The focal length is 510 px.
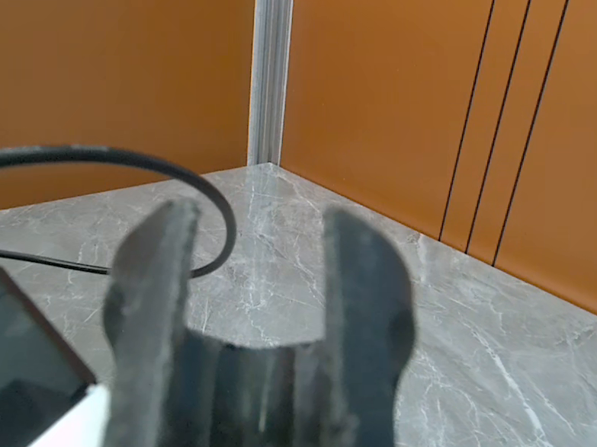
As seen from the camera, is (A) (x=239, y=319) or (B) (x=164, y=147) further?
(B) (x=164, y=147)

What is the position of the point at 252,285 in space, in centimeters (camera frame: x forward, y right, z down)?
(49.1, -4.7, 5.7)

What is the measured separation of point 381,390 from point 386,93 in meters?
0.670

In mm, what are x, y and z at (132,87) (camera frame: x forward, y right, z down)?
(701, -234, -176)

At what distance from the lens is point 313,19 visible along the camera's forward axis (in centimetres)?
76.7

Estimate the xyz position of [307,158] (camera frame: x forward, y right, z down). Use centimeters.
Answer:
(83.1, 0.8, -9.4)

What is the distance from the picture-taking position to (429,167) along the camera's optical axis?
2.193 ft

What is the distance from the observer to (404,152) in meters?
0.693

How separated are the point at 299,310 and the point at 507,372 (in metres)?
0.172

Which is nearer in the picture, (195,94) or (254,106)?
(195,94)

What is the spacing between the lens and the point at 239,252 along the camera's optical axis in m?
0.549

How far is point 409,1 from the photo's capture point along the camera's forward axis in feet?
2.136

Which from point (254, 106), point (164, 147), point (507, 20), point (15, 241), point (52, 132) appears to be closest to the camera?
point (15, 241)

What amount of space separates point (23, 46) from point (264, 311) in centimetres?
42.7

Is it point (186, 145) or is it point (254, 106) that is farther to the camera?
point (254, 106)

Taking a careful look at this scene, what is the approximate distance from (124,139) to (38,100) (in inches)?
5.01

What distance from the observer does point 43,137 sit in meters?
0.640

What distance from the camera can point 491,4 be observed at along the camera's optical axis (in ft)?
1.901

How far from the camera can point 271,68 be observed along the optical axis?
82.8 centimetres

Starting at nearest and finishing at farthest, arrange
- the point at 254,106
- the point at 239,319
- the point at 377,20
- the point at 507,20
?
the point at 239,319
the point at 507,20
the point at 377,20
the point at 254,106

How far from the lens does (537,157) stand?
1.874ft

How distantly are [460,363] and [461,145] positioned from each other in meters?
0.290

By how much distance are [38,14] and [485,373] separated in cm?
59.6
